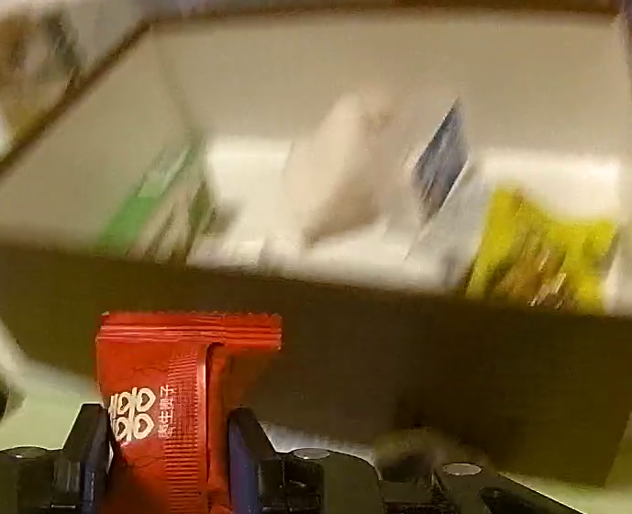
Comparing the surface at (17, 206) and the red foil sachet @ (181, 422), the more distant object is the surface at (17, 206).
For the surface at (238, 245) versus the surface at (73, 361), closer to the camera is the surface at (73, 361).
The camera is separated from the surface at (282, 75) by 48.1 centimetres.
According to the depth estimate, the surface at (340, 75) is 46.6 centimetres from the camera.
